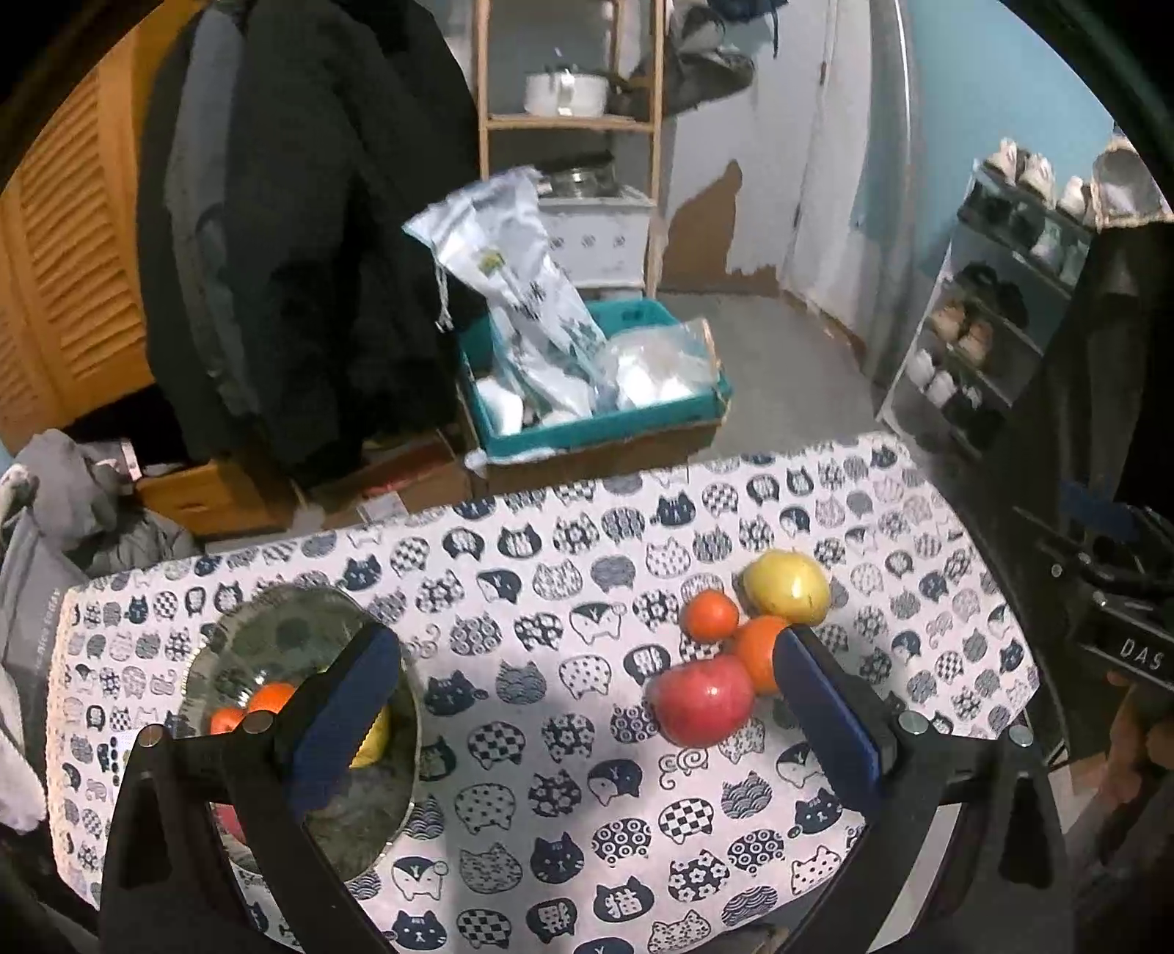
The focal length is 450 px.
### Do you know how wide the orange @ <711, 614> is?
Around 4.3 centimetres across.

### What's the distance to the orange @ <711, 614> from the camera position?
About 33.2 centimetres from the camera.

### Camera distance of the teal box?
Somewhere near 73.5 centimetres.

